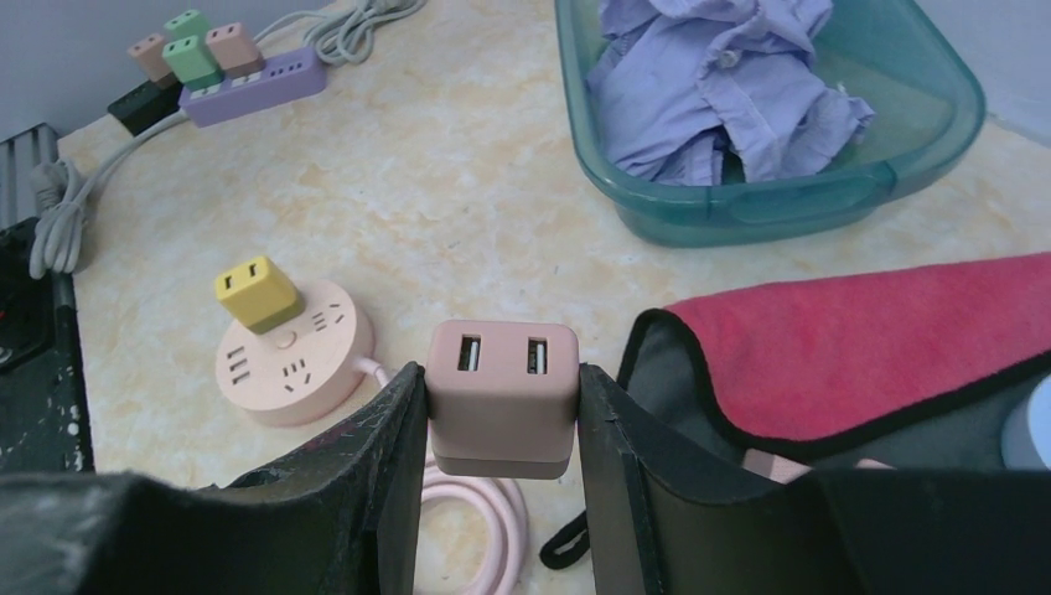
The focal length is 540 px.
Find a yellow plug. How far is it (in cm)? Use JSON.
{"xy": [257, 294], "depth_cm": 36.2}
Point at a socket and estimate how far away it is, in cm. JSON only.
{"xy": [290, 372], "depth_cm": 36.5}
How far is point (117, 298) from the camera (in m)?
0.481
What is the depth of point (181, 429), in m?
0.390
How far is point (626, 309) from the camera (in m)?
0.378
